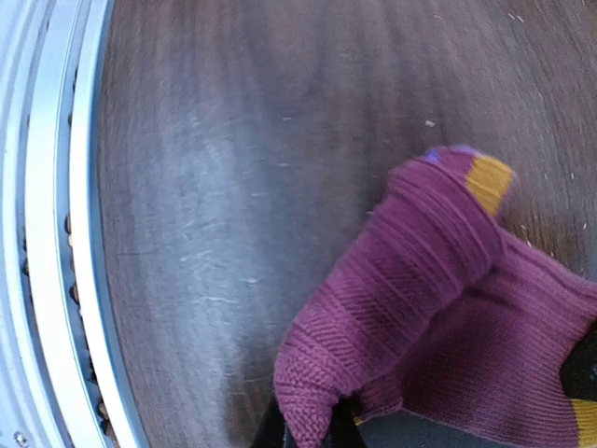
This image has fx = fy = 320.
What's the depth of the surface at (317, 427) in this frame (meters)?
about 0.062 meters
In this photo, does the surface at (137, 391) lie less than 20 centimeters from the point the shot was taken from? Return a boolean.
true
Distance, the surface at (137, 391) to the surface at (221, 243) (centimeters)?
about 6.9 centimeters
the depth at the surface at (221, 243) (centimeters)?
about 10.1 centimeters
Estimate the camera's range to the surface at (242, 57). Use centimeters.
about 10.6 centimeters
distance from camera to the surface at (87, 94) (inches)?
about 4.2 inches
